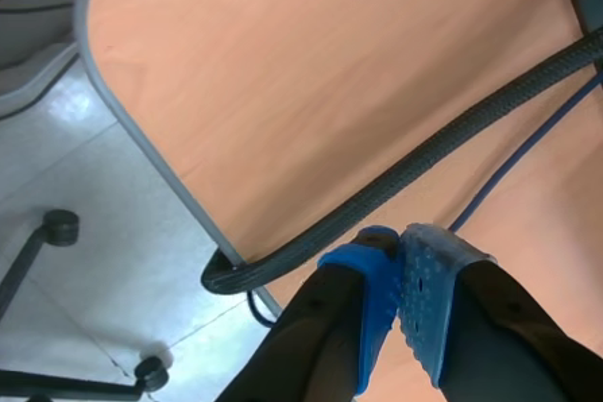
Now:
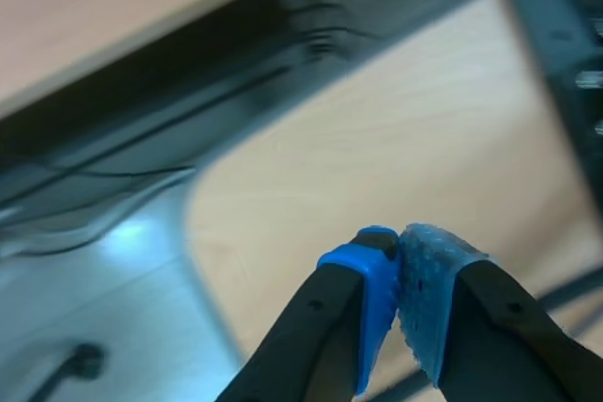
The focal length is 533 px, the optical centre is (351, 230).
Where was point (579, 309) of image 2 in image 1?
[548, 101]
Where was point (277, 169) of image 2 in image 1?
out of view
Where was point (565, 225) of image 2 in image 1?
[531, 4]
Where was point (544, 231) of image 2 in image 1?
[507, 13]
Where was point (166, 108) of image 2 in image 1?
out of view
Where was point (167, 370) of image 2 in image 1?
[143, 227]
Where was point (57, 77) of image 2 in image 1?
out of view
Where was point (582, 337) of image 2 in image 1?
[550, 133]
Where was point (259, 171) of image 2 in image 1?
out of view
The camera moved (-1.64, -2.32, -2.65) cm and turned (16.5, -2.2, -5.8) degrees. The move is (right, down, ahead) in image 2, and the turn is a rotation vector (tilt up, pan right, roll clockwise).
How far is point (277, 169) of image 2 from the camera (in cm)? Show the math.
In image 1: out of view, so can't triangulate
Depth ≈ 31.0 cm
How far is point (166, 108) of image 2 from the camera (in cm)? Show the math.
In image 1: out of view, so can't triangulate
Depth ≈ 48.6 cm
